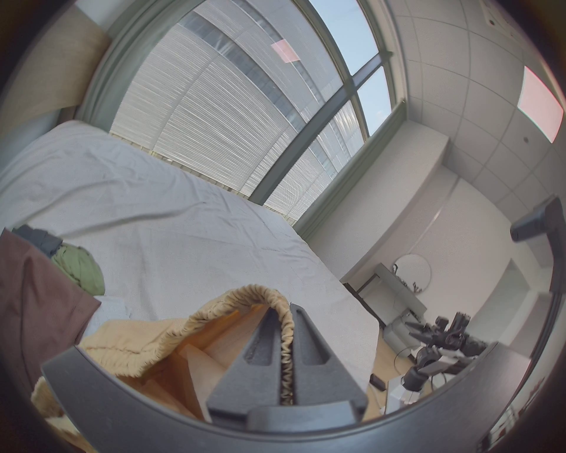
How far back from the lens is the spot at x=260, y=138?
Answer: In camera coordinates, the spot at x=260, y=138 has a depth of 121.4 centimetres.
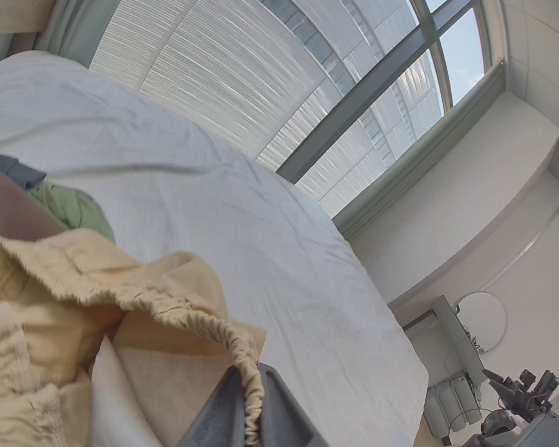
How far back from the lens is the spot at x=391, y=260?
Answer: In camera coordinates, the spot at x=391, y=260 has a depth of 195.0 centimetres.
